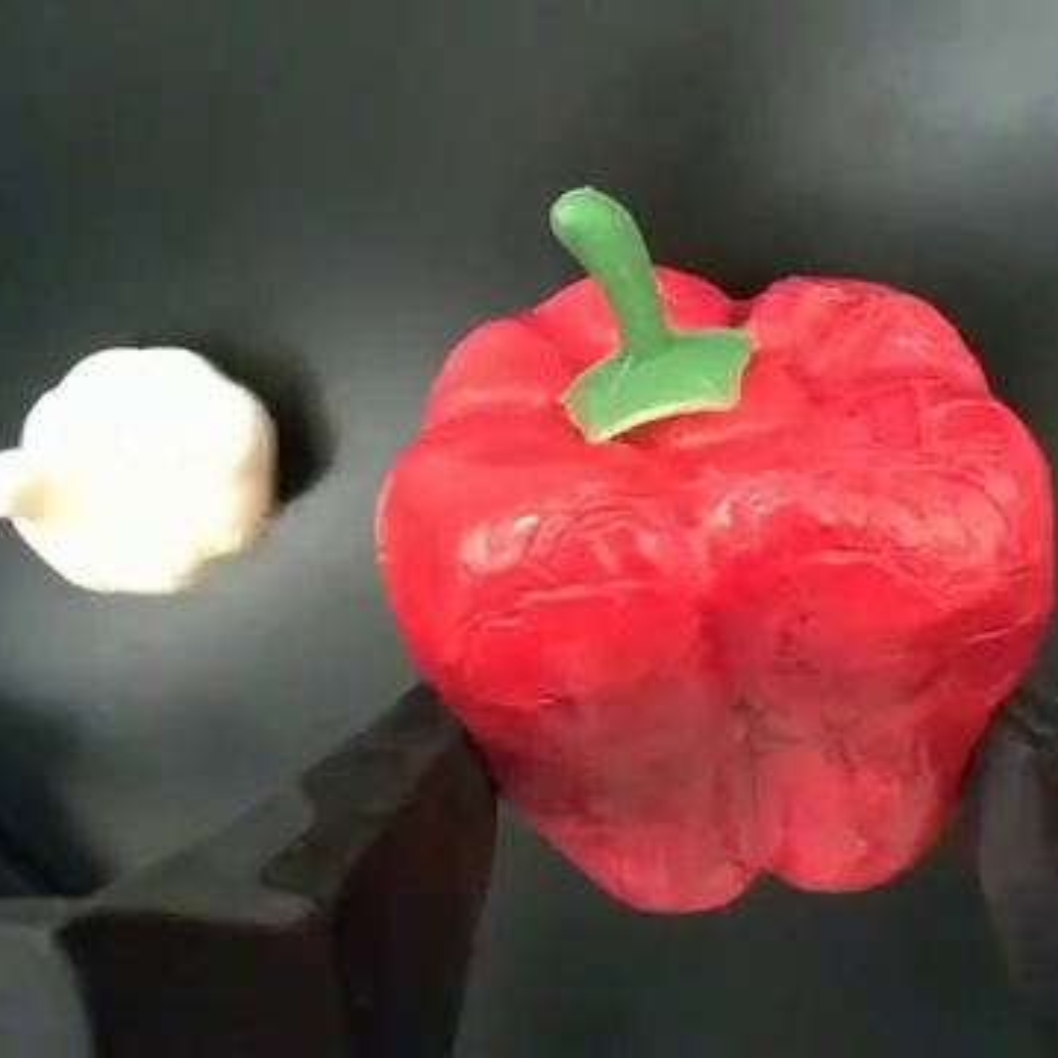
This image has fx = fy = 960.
A robot must accept the correct claim about distance to the camera. Which does it accept: the garlic is nearer or the red bell pepper @ (x=721, y=589) is nearer?
The red bell pepper is nearer.
Someone named the side of the garlic that the red bell pepper @ (x=721, y=589) is on and got it wrong. Which side did they name, left or right?
Left.
Is the horizontal gap from the garlic to the left edge bigger than half the image width?
No.
In a depth map coloured red for near and blue for far, would the red bell pepper @ (x=721, y=589) be bluer than the garlic?
No.
If this image were projected onto a see-through screen, is the red bell pepper @ (x=721, y=589) on the right or left for viewers behind the screen?
Left.
